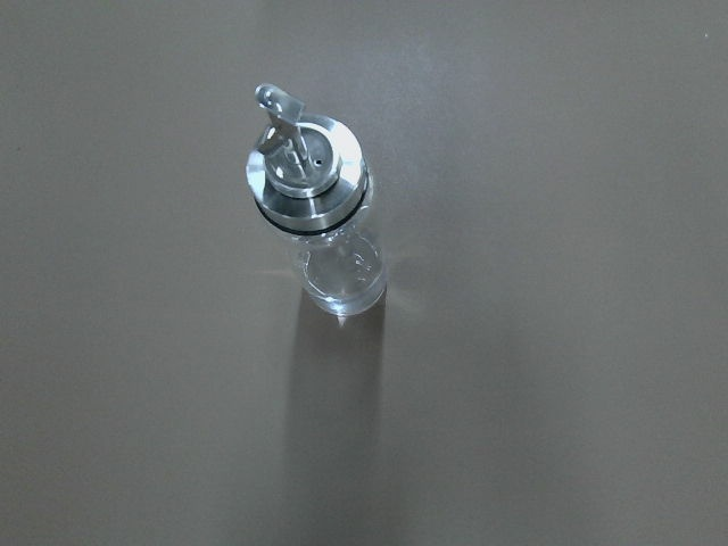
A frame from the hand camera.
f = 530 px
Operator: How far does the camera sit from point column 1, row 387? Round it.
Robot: Estimated at 0.37 meters.
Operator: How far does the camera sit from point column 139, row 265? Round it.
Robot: Estimated at 0.39 meters.
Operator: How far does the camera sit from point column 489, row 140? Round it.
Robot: Estimated at 0.41 meters.
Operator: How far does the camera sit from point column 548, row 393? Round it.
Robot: Estimated at 0.35 meters.
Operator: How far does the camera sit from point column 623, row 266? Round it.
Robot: Estimated at 0.38 meters.
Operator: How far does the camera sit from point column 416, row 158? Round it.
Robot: Estimated at 0.41 meters.
